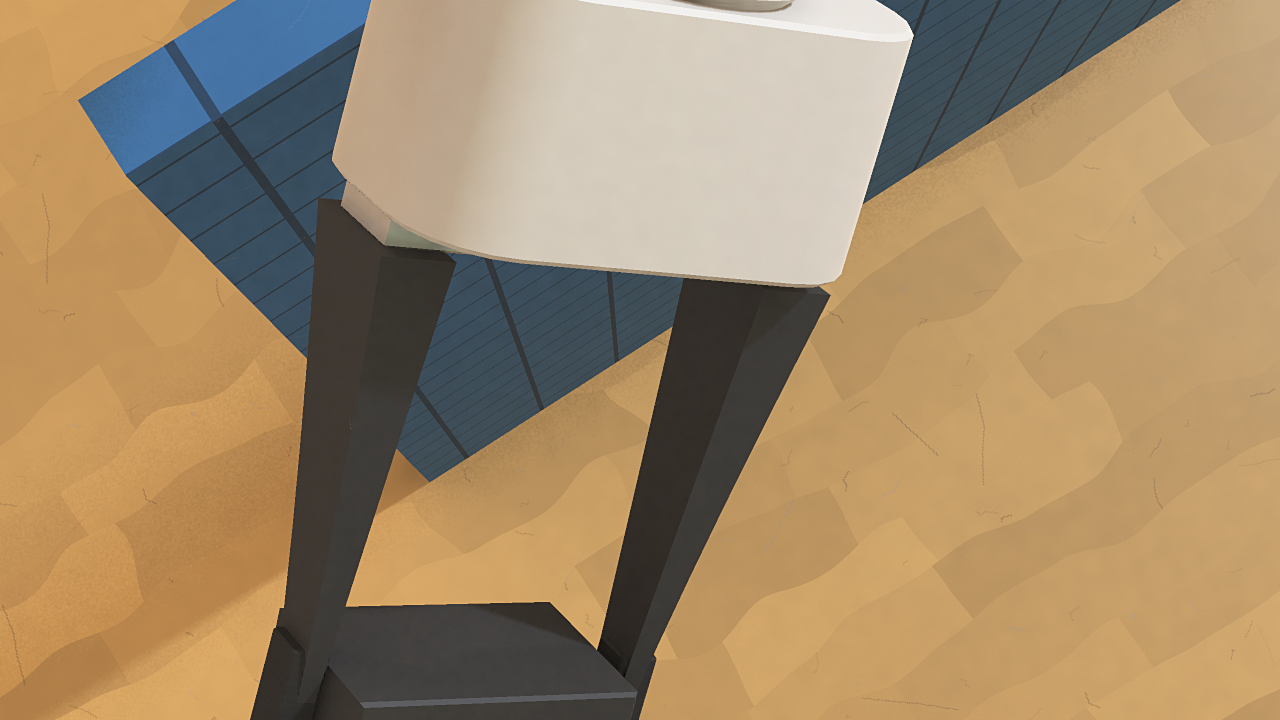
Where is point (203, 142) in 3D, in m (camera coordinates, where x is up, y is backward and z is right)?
(0.048, -0.775, -0.096)

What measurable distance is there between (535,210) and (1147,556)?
1232 millimetres

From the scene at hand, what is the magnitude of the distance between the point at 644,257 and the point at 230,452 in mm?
1204

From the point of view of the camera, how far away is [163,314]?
72.26 inches

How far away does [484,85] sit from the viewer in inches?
24.47

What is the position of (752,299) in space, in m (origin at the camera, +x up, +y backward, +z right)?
(0.012, -0.685, 0.022)

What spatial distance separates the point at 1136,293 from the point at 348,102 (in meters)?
1.222

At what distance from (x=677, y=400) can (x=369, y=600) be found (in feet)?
3.710

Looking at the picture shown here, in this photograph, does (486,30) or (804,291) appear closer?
(486,30)

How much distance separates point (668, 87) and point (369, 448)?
0.090 metres

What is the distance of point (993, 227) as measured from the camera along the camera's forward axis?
72.40 inches

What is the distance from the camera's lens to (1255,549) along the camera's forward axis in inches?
71.75

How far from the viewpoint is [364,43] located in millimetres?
651

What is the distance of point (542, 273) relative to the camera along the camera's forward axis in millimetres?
1325

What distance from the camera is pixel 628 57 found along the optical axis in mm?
626

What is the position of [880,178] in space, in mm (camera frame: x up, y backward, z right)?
(91, -1769, 121)

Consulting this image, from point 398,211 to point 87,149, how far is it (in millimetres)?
1236

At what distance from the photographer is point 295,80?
2.537 feet

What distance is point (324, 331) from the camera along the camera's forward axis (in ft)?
2.169

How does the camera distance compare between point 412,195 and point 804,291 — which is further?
point 804,291
